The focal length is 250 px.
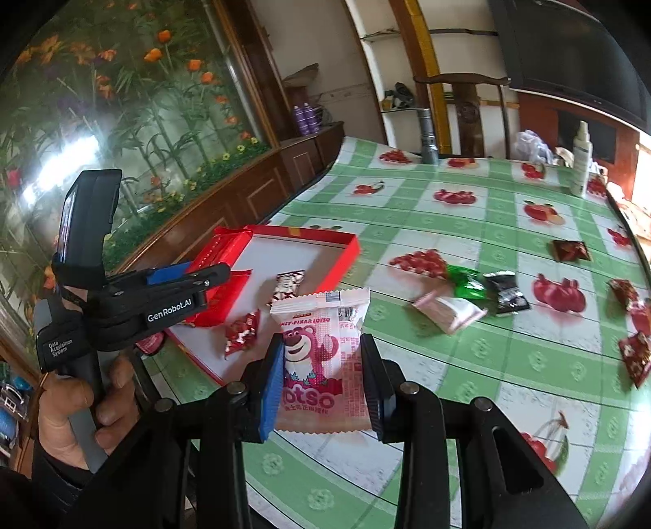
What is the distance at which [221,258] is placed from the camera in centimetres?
22.1

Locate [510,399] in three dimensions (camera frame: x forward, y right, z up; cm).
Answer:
(15.8, 17.1, -11.2)

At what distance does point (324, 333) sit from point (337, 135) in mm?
1799

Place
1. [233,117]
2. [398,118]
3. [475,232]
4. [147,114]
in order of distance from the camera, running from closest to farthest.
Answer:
[475,232]
[147,114]
[233,117]
[398,118]

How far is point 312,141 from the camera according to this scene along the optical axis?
4.679 ft

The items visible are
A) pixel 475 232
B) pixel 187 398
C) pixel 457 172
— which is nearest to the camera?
pixel 187 398

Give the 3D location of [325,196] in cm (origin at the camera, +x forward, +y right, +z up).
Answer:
(56.6, 0.7, 18.5)

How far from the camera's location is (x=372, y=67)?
107.9cm

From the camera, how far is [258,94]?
116.9 cm

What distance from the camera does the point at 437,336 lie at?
0.24 m

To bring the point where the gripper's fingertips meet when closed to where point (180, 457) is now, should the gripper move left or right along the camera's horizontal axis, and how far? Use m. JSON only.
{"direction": "left", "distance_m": 0.042}

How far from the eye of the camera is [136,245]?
0.85 metres

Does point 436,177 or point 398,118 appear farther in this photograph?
point 398,118

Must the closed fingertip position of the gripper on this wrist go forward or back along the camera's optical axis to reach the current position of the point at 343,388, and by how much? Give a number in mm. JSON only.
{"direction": "back", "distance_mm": 29}

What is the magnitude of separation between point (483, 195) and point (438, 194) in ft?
0.31

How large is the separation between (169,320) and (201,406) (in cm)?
7.7

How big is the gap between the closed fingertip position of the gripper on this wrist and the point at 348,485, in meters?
0.14

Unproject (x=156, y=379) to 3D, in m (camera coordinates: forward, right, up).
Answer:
(0.290, -0.245, -0.154)

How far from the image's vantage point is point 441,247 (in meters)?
0.33

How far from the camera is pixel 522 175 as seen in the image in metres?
0.42

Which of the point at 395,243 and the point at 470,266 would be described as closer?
the point at 470,266

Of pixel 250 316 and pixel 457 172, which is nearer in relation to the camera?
pixel 250 316

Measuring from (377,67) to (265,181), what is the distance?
1.02m

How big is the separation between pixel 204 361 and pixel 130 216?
93.5cm

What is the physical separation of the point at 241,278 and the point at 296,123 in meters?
1.44

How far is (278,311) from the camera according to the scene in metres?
0.12

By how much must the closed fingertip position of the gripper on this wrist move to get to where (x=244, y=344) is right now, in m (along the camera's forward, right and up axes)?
(0.153, -0.094, -0.045)
